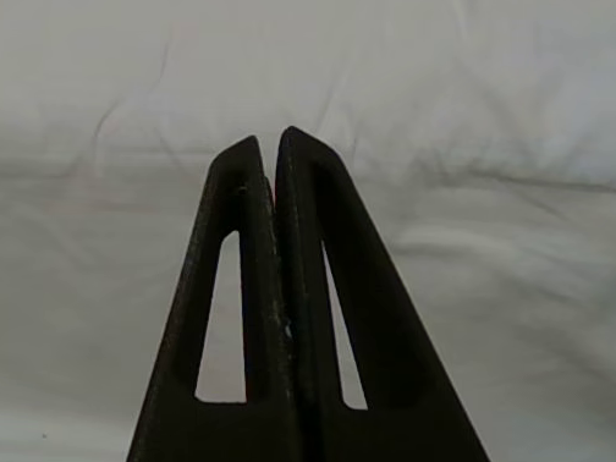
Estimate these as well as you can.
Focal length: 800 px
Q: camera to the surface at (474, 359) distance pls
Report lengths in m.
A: 0.450 metres.
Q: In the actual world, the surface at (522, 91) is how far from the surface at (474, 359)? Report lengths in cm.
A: 14.8 centimetres.
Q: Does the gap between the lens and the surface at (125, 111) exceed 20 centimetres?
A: Yes.
